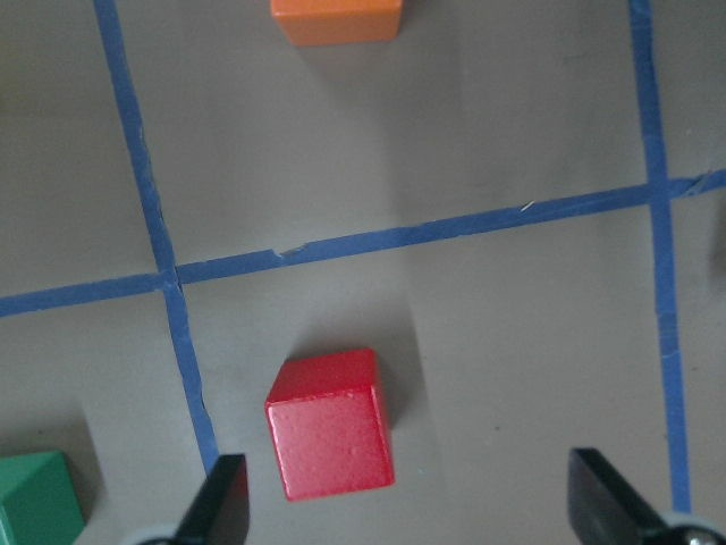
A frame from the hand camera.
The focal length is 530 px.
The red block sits 7.0 centimeters from the gripper's fingertips.
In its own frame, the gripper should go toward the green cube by 17.2 centimeters to the left and 6.6 centimeters down.
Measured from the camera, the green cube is 25.6 centimeters away.
